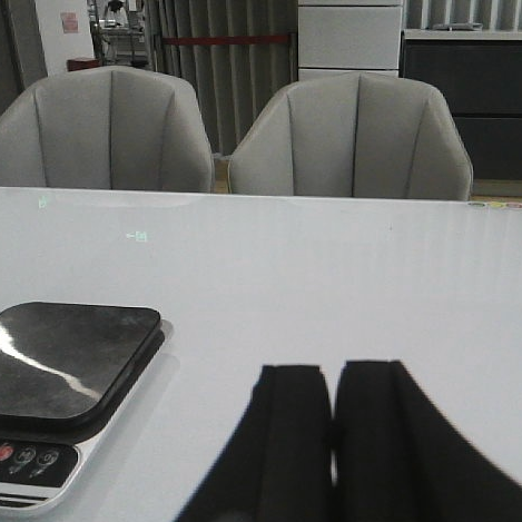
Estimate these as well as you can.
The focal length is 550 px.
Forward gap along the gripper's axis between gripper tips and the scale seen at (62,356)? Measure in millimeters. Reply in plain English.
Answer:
Counting only the direction the gripper points, the scale seen at (62,356) is ahead of the jaw tips by 249 mm.
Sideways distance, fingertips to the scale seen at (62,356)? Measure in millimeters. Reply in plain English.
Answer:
I need to move sideways to line up with the scale seen at (62,356), and the move is 191 mm to the left.
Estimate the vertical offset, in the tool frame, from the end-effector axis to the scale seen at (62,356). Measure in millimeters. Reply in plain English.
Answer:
In the gripper's frame, the vertical correction needed to align with the scale seen at (62,356) is 139 mm down.
